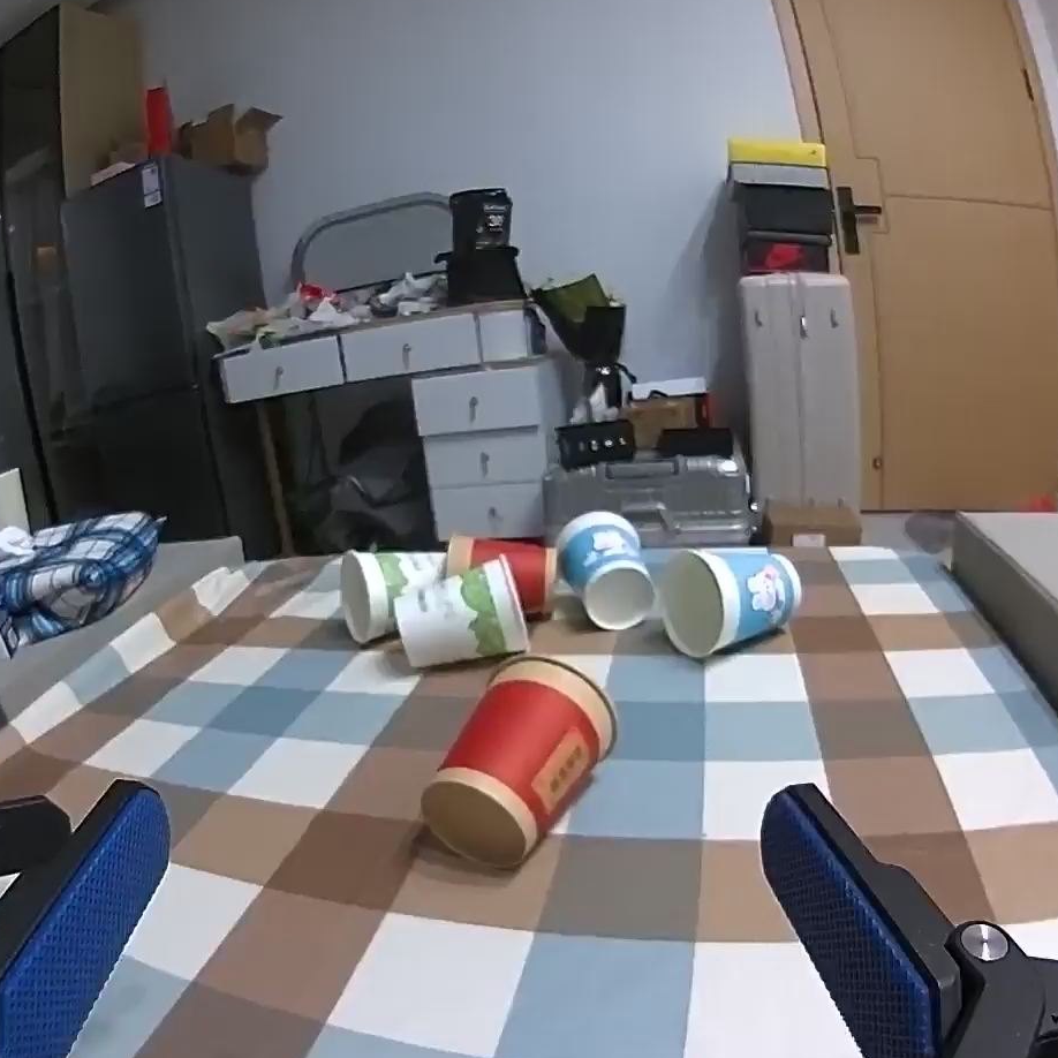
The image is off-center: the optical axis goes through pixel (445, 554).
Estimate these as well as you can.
Query: Give three numbers, x, y, z, in m: the position of the red paper cup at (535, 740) relative to the camera, with axes x right, y down, z forward.
Result: (0.029, 0.068, 0.300)
